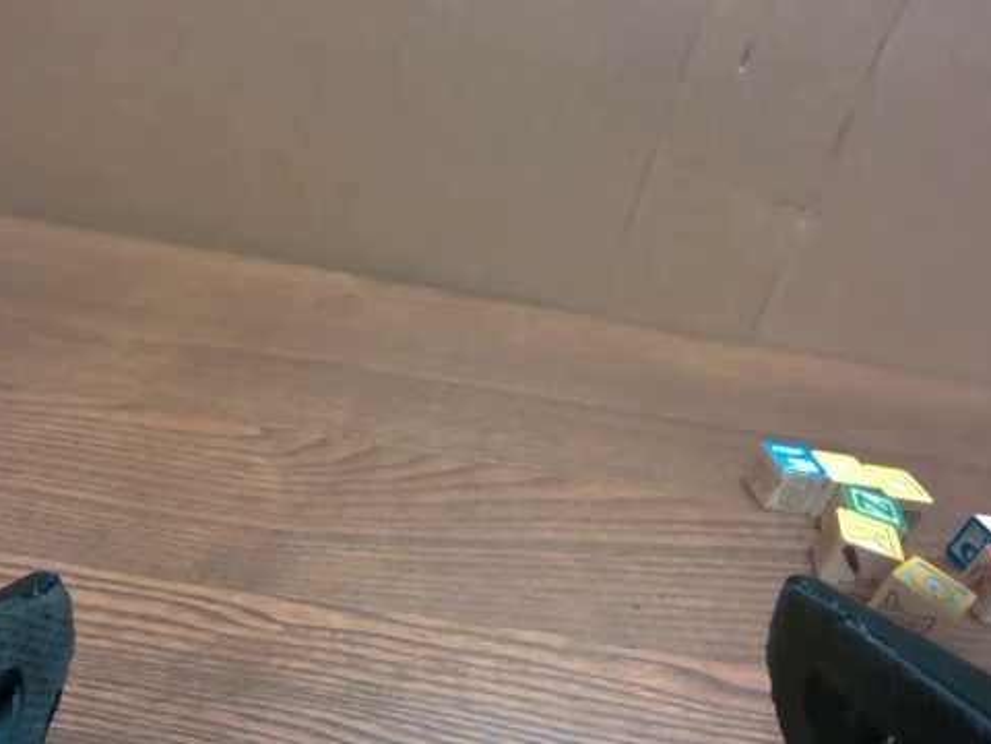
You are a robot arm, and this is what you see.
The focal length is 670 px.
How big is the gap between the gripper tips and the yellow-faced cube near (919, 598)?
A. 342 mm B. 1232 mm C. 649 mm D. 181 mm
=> A
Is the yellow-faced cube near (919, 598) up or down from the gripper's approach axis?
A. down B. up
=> A
